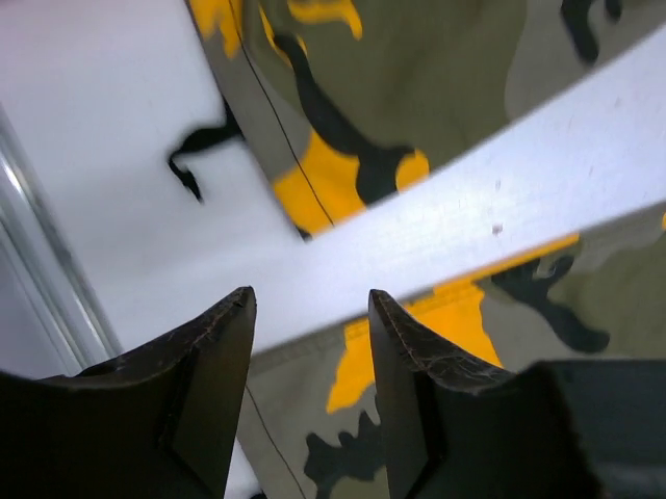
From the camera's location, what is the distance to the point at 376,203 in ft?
0.813

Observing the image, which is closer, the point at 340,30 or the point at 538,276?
the point at 340,30

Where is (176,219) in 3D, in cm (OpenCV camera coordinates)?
(-8.6, -2.0, 23.7)

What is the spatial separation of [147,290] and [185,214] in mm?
54

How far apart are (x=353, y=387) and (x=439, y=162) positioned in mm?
160

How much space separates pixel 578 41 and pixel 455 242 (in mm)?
136

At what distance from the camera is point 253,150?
0.746ft

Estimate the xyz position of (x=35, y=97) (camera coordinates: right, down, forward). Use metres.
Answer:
(-0.151, -0.081, 0.210)

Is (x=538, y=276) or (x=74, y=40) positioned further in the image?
(x=538, y=276)

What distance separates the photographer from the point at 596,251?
28.0cm

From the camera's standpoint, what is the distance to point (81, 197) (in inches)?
8.94

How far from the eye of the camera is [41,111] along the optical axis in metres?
0.212

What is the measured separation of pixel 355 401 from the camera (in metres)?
0.288

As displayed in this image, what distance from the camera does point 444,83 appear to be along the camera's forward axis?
231mm

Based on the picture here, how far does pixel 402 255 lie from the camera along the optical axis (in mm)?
262

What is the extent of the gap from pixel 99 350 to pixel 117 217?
0.088 m

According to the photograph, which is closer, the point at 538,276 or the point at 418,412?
the point at 418,412

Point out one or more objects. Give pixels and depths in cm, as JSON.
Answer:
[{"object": "cloth", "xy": [416, 73], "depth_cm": 22.8}]
